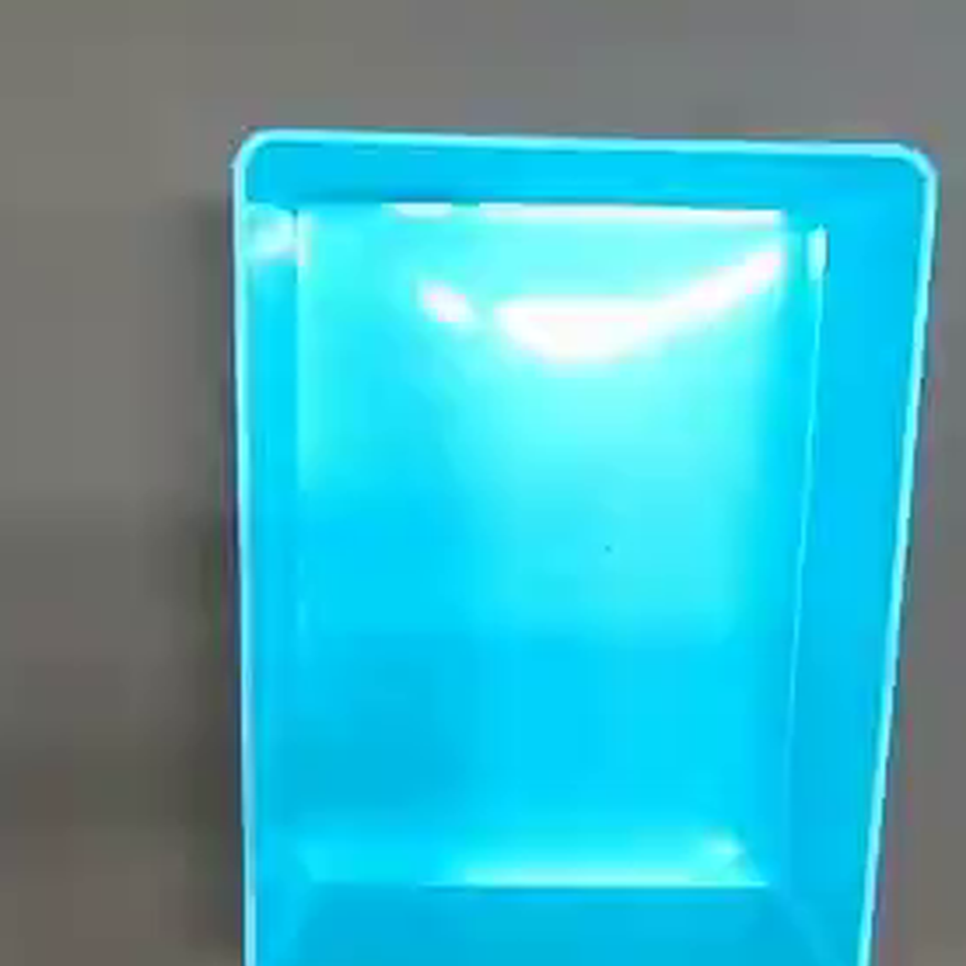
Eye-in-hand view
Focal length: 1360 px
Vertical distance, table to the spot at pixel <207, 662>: 0 mm.
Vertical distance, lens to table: 584 mm.
